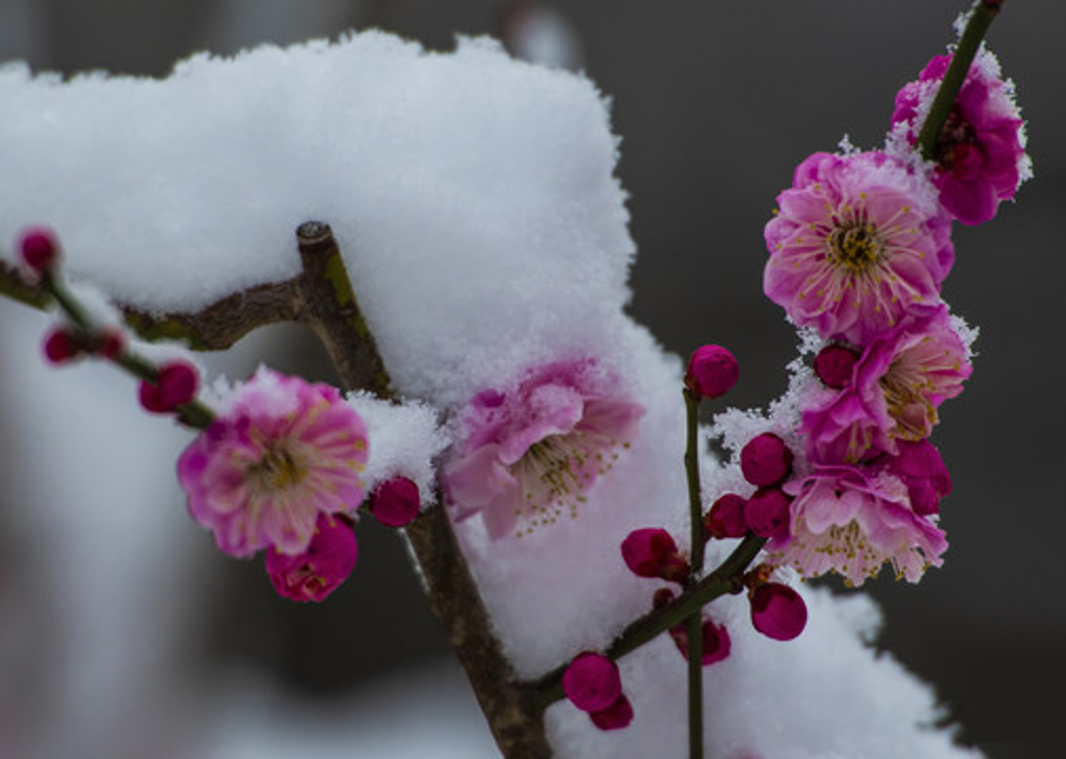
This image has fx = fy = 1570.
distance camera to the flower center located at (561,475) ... 22.3 centimetres
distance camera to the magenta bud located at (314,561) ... 18.9 centimetres
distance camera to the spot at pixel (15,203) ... 20.4 centimetres
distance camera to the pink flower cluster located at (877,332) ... 19.2 centimetres
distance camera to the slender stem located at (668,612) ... 20.8 centimetres
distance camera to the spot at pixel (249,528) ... 17.6 centimetres
